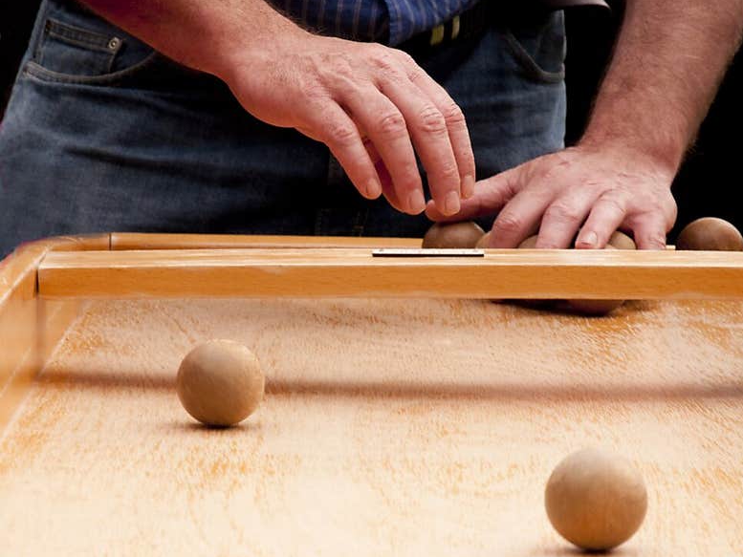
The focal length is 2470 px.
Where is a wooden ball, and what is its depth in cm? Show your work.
Pixel: (595, 500)
Endpoints: (551, 475), (639, 524)
Size in the image = √((639 − 551)² + (524 − 475)²) = 101 px
Physical size ≈ 6.0 cm
Depth = focal length × physical size / size in the image = 2470 × 6.0 / 101 = 146.7 cm
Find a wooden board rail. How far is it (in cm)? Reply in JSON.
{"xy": [441, 272], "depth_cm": 183.7}
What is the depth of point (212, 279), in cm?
184.8
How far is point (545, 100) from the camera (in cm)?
249.1
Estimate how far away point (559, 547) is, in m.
1.483
